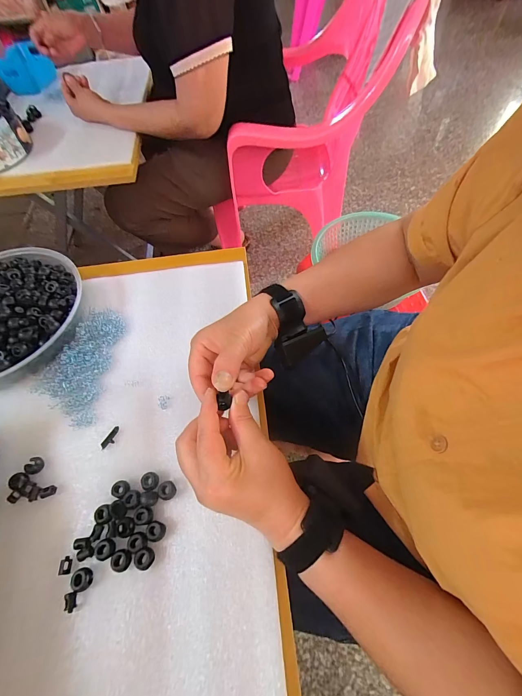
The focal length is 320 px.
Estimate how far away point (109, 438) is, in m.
0.360
